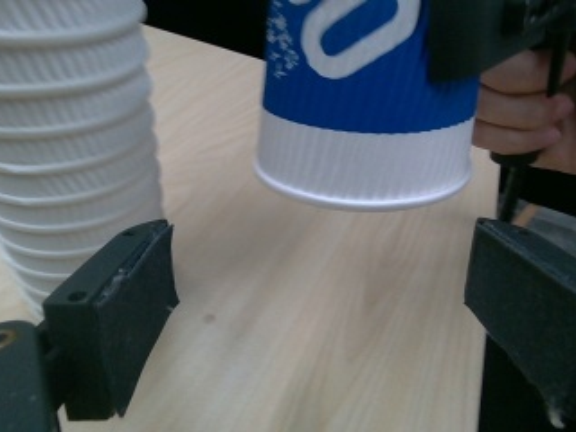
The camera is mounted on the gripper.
### What's the depth of the spot at (348, 148) in this frame? Roughly is fine.
115 mm.

### does the spot at (553, 301) sit further than 130 mm away from the lens
Return a boolean.
False

### How distant is the spot at (443, 130) from the spot at (553, 301)? Roughly is fine.
61 mm.

### I want to know how far the spot at (62, 270) is from the camera. Roughly is fine.
174 mm.

### At what distance from the camera does the spot at (123, 65) appear? Roughly is fine.
138 mm.

### Which of the two, the spot at (560, 382) or the spot at (427, 233), is further from the camera?
The spot at (427, 233).

### Let me check the distance from the spot at (123, 65) to the spot at (560, 382). Roughly is fine.
152 mm.

### depth from camera for the spot at (443, 130)
Roughly is fine.
115 mm.

